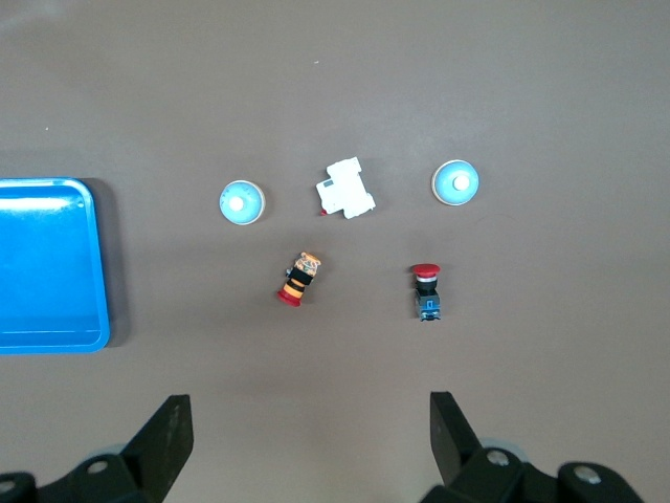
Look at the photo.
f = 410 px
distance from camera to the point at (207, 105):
576 mm
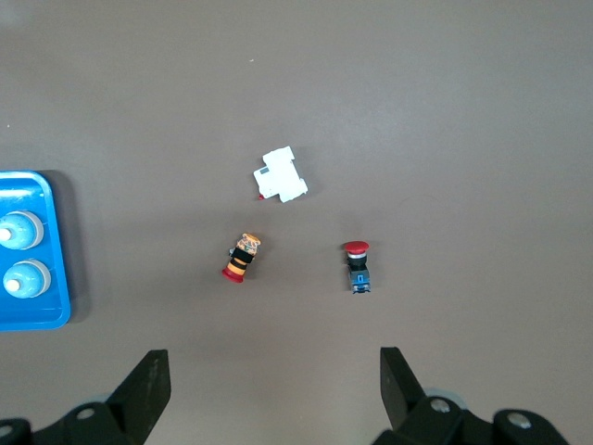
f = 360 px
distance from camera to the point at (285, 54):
543 mm
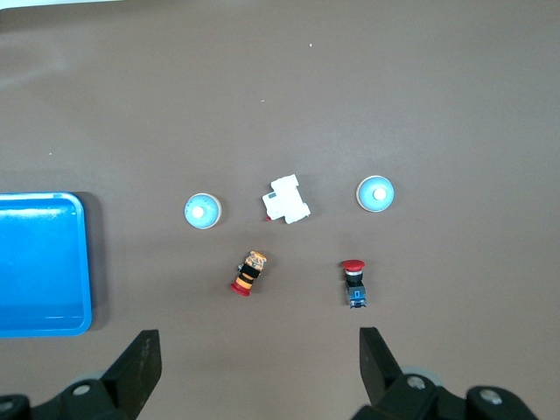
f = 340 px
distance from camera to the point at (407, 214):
605 mm
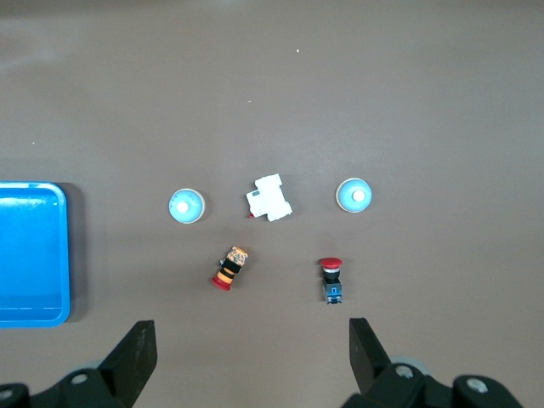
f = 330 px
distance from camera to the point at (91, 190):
608 mm
